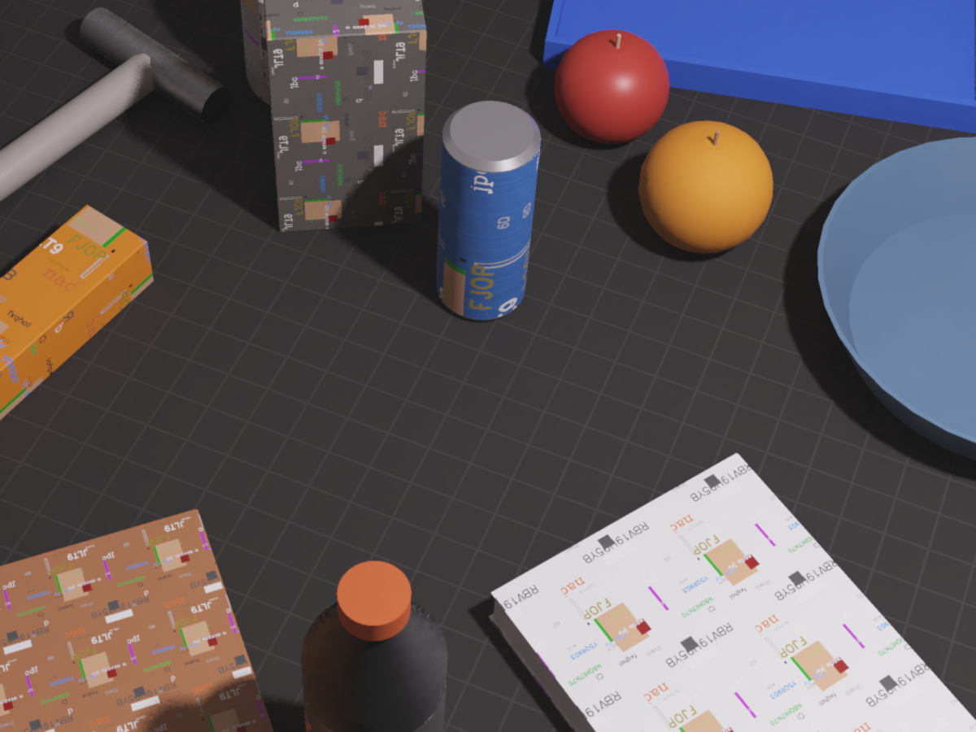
Checking the box at pixel (346, 111) against the bottle at pixel (374, 659), the one with less depth is the bottle.
Looking through the camera, the spot at (871, 368) is about one hundred two centimetres away.
The spot at (895, 112) has a depth from the camera of one hundred fifteen centimetres.
From the lens, the can at pixel (485, 208) is about ninety-five centimetres away.
From where the picture was taken, the hammer at pixel (111, 97) is about one hundred ten centimetres away.
